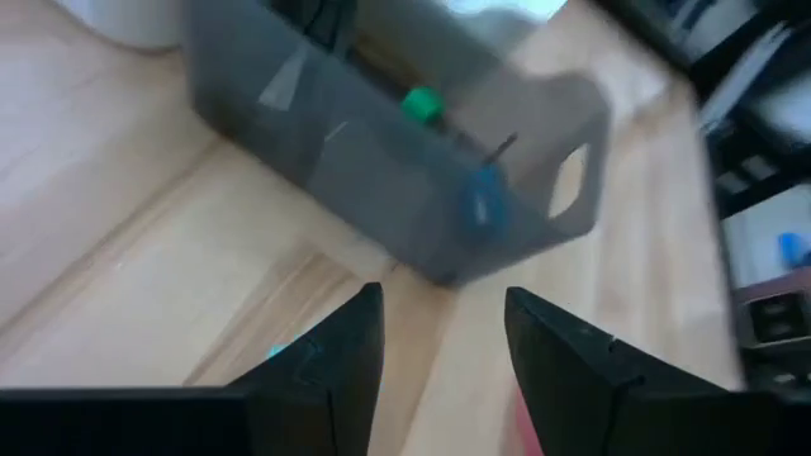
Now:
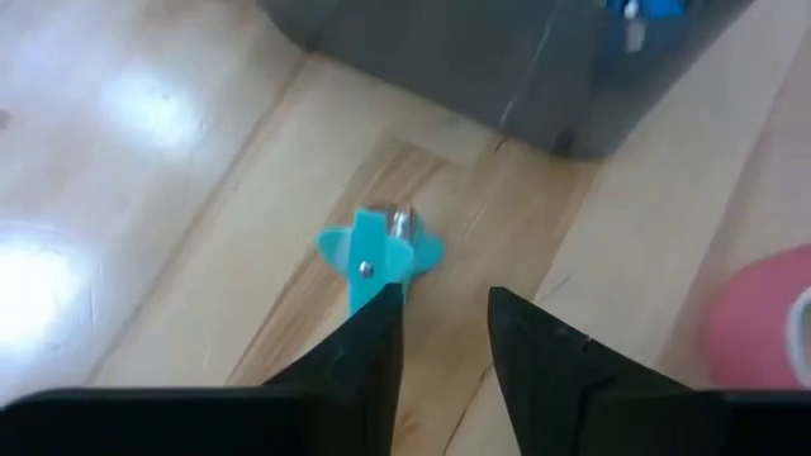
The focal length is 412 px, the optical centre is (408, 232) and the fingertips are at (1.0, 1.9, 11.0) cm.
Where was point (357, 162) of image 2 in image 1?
[271, 261]
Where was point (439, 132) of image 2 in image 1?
[346, 247]
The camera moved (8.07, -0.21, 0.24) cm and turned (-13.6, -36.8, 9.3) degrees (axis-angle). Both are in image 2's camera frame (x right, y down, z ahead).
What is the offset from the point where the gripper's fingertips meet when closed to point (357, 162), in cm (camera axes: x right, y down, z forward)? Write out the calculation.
Same point in image 1: (271, 261)
Lens distortion: small
Without the rotation = (271, 261) rotated by (13.6, 36.8, -9.3) degrees = (543, 159)
Disparity in x = 543 − 357 = 186 px
Pixels from centre = 543 − 408 = 135 px
Depth = (focal length × move right − pixels from centre × move ahead) / disparity = (412 × 8.07 − 135 × 0.24) / 186 = (3324.84 − 32.4) / 186 = 3292.44 / 186 = 17.7 cm
Right of the camera = (x − centre x) × depth / focal length = (357 − 408) × 17.7 / 412 = -2.2 cm
Down from the camera = (y − centre y) × depth / focal length = (162 − 232) × 17.7 / 412 = -3.0 cm
From the fingertips = (right, down, depth) − fingertips = (-2.2, -3.0, 17.7) − (1.0, 1.9, 11.0) = (-3.2, -4.9, 6.7) cm
If I closed now, would that point be between the fingertips? no
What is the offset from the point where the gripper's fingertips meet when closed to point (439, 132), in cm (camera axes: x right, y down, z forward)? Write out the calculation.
Same point in image 1: (346, 247)
Lens distortion: small
Without the rotation = (346, 247) rotated by (13.6, 36.8, -9.3) degrees = (626, 127)
Disparity in x = 626 − 439 = 187 px
Pixels from centre = 626 − 408 = 218 px
Depth = (focal length × move right − pixels from centre × move ahead) / disparity = (412 × 8.07 − 218 × 0.24) / 187 = (3324.84 − 52.32) / 187 = 3272.52 / 187 = 17.5 cm
Right of the camera = (x − centre x) × depth / focal length = (439 − 408) × 17.5 / 412 = 1.3 cm
Down from the camera = (y − centre y) × depth / focal length = (132 − 232) × 17.5 / 412 = -4.2 cm
From the fingertips = (right, down, depth) − fingertips = (1.3, -4.2, 17.5) − (1.0, 1.9, 11.0) = (0.3, -6.1, 6.5) cm
If I closed now, would that point be between the fingertips? no
